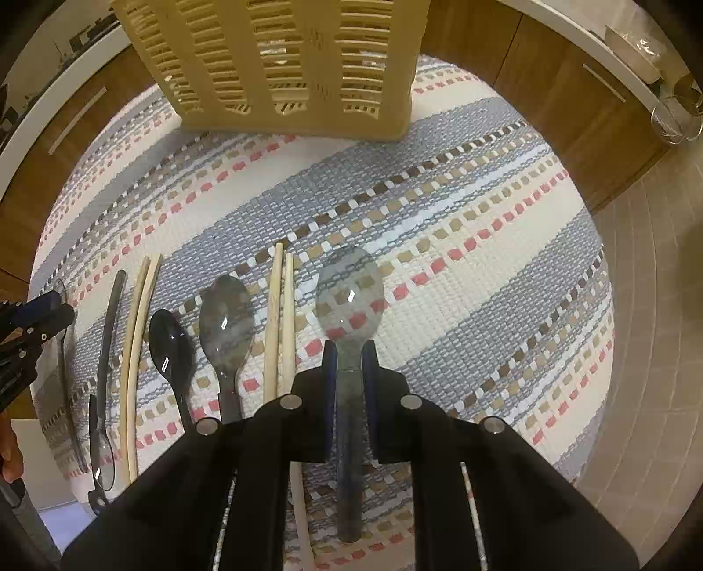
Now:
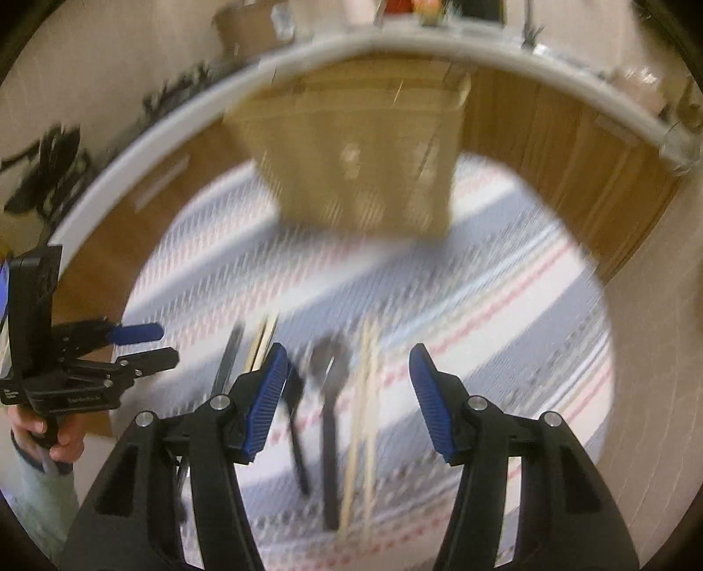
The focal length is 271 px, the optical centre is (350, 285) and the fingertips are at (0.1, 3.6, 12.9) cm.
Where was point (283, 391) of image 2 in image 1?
[167, 367]
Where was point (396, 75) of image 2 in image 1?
out of view
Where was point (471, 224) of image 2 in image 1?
[436, 128]
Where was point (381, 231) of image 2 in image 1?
[311, 133]
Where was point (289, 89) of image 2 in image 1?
out of view
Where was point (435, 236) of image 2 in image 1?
[385, 139]
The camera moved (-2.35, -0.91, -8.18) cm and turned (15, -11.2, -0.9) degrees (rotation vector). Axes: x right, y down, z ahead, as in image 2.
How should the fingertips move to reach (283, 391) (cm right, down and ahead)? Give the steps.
Match in image 1: (167, 367)
Lens distortion: too large to triangulate
Depth by eye ≈ 21.3 cm
Right of the camera ≈ -5.6 cm
Down from the camera ≈ 9.1 cm
Offset = (right, down, depth) - fingertips = (-5.6, 9.1, 21.3) - (0.1, 3.6, 12.9) = (-5.7, 5.5, 8.4) cm
Would closing now pinch that exact spot? no
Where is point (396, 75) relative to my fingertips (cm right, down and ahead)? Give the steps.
Match in image 1: out of view, so can't triangulate
Depth by eye ≈ 17.5 cm
Right of the camera ≈ 3.9 cm
Down from the camera ≈ -17.7 cm
Offset = (right, down, depth) - fingertips = (3.9, -17.7, 17.5) - (0.1, 3.6, 12.9) = (3.8, -21.3, 4.6) cm
Would closing now pinch that exact spot? no
